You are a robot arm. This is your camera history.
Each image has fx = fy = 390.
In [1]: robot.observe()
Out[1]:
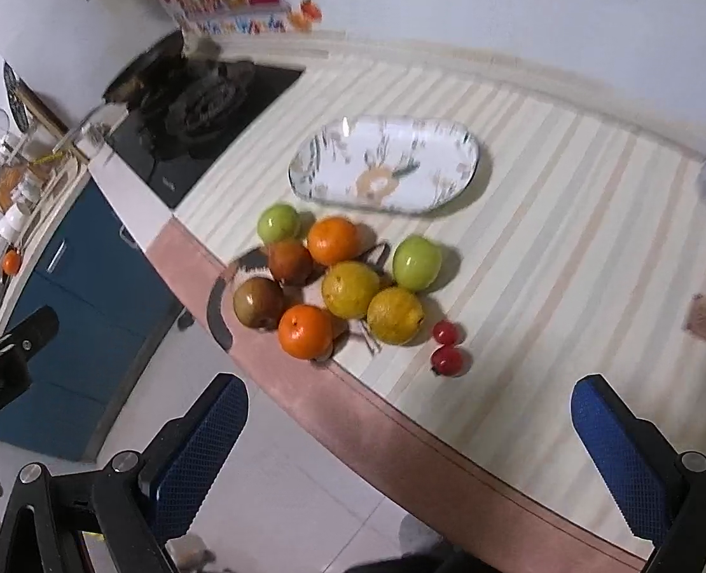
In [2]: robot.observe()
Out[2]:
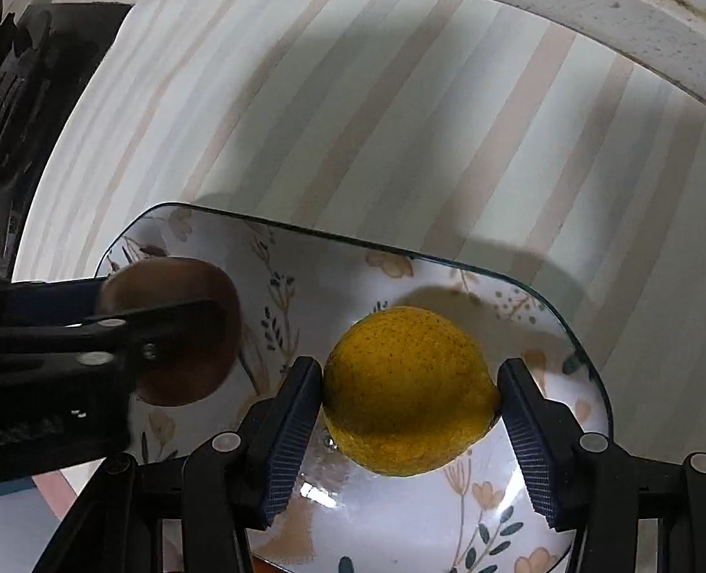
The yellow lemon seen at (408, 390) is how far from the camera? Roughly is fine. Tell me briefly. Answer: 104 millimetres, roughly.
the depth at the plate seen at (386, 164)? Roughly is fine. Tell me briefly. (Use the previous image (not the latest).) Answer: I'd say 525 millimetres.
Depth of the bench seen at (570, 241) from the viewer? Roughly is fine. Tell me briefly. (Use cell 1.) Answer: 388 millimetres.
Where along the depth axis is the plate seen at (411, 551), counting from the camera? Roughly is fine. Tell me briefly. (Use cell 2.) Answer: That's 150 millimetres.
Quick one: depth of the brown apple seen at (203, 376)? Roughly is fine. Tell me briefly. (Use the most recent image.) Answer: The camera is 133 millimetres from the brown apple seen at (203, 376).
